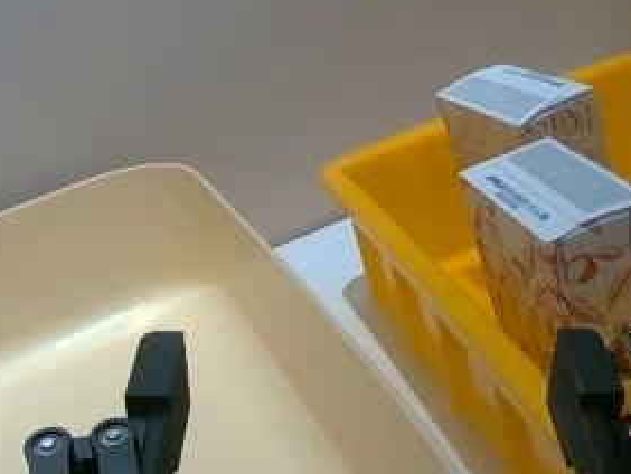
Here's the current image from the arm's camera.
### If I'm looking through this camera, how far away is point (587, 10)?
About 537 mm

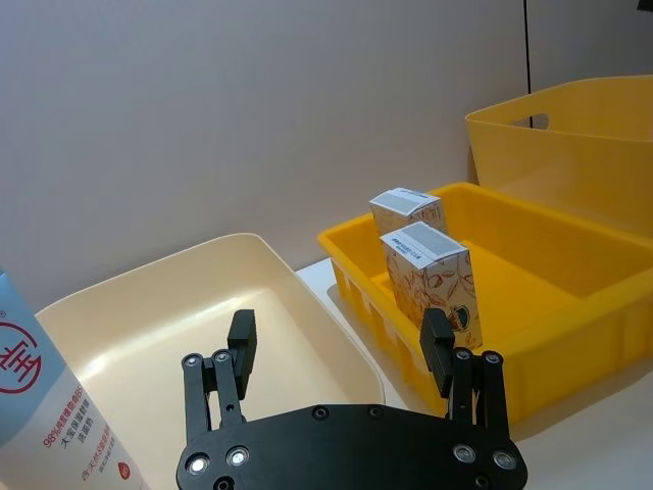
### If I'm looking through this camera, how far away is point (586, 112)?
About 555 mm

